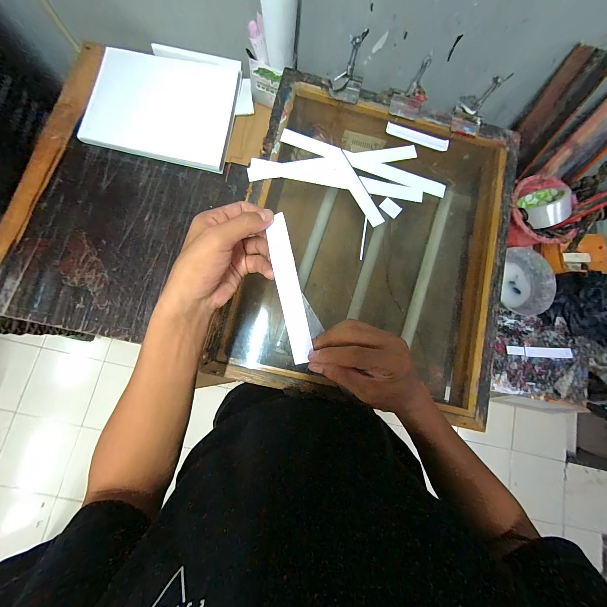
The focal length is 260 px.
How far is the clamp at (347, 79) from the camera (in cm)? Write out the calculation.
Edges: (365, 29), (349, 102)
Actual span ~ 13.8 cm
Apparent span = sqrt((365 - 349)**2 + (102 - 29)**2) = 75 px
Distance = focal length * actual span / apparent span = 260 * 13.8 / 75 = 47.8 cm
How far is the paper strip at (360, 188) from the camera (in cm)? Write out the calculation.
Edges: (334, 149), (379, 225)
Actual span ~ 16.5 cm
Apparent span = sqrt((379 - 334)**2 + (225 - 149)**2) = 88 px
Distance = focal length * actual span / apparent span = 260 * 16.5 / 88 = 48.8 cm
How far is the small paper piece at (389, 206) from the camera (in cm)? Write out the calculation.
Edges: (382, 201), (398, 214)
Actual span ~ 4.0 cm
Apparent span = sqrt((398 - 382)**2 + (214 - 201)**2) = 21 px
Distance = focal length * actual span / apparent span = 260 * 4.0 / 21 = 49.5 cm
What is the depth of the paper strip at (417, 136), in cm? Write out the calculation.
Edges: (386, 127), (448, 147)
Actual span ~ 12.8 cm
Apparent span = sqrt((448 - 386)**2 + (147 - 127)**2) = 65 px
Distance = focal length * actual span / apparent span = 260 * 12.8 / 65 = 51.2 cm
